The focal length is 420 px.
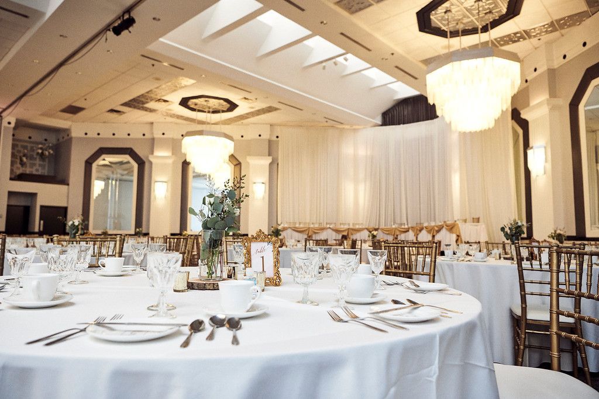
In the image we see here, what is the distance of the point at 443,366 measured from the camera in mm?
1039

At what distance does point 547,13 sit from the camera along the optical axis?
20.1 feet

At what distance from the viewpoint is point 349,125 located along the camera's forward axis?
41.3 ft

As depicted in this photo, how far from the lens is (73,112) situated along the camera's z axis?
37.0ft

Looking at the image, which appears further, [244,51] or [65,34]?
[244,51]

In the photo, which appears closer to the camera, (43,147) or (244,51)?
(244,51)

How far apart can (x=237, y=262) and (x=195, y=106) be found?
31.1 ft

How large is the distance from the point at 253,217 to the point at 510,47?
769 centimetres

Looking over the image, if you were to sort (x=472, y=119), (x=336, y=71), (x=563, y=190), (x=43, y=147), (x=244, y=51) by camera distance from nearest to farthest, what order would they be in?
(x=472, y=119) < (x=563, y=190) < (x=244, y=51) < (x=336, y=71) < (x=43, y=147)

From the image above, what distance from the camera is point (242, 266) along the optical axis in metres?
2.07

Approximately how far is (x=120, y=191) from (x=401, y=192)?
8.12 m

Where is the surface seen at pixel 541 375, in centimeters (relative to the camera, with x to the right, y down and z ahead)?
(88, 64, 153)

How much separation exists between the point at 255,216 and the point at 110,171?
4463 mm

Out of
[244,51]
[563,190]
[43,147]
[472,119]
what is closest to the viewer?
[472,119]

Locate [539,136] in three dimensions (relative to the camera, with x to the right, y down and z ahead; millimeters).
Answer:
(4126, -1078, 7277)

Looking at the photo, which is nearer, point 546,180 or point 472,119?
point 472,119

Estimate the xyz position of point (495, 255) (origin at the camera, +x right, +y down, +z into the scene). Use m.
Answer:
(2.02, 0.58, 4.37)

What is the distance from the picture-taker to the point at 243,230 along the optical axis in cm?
1230

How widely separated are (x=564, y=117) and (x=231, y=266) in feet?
23.0

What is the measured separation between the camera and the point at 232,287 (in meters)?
1.16

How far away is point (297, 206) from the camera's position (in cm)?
1239

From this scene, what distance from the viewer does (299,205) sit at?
1240 cm

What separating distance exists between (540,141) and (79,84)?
29.3 ft
